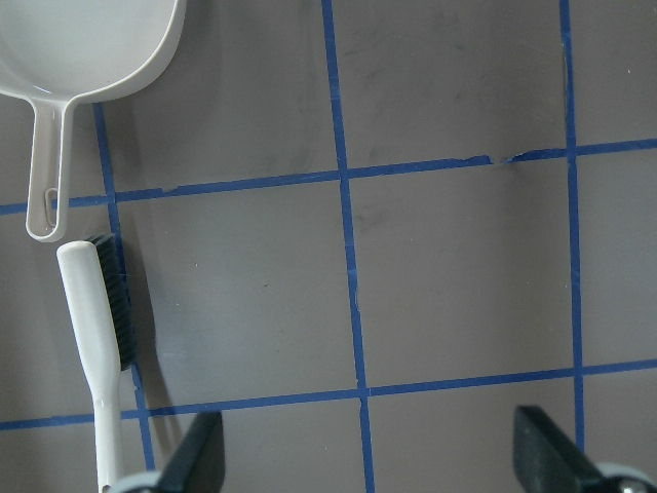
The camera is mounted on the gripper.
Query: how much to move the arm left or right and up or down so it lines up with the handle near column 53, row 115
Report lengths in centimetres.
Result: left 27, up 15
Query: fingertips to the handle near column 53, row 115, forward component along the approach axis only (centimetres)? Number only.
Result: 30
